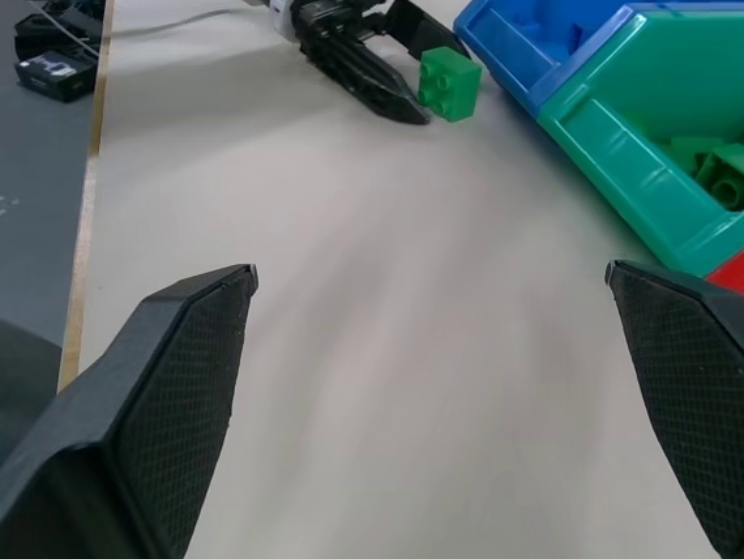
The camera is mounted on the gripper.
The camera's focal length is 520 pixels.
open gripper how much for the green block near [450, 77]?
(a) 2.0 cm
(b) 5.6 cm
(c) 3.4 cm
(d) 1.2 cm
c
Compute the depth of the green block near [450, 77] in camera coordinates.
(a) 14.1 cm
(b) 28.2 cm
b
